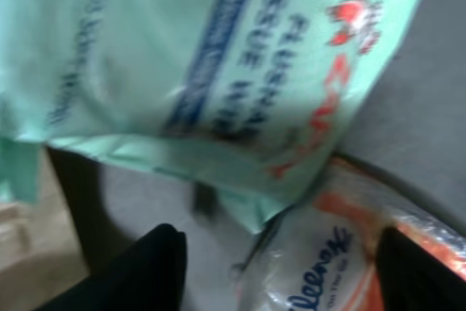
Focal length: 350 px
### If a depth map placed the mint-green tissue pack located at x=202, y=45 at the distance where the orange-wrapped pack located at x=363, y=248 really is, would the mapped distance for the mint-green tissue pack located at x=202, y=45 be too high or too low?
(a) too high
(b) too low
(a) too high

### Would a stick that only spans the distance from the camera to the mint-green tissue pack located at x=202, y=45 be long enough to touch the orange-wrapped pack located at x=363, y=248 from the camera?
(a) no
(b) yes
(a) no

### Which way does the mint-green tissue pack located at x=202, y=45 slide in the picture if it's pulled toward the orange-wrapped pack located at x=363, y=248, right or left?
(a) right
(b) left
(a) right

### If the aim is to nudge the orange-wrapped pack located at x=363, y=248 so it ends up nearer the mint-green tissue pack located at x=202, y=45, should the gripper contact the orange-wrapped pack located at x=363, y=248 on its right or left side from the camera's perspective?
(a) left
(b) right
(b) right

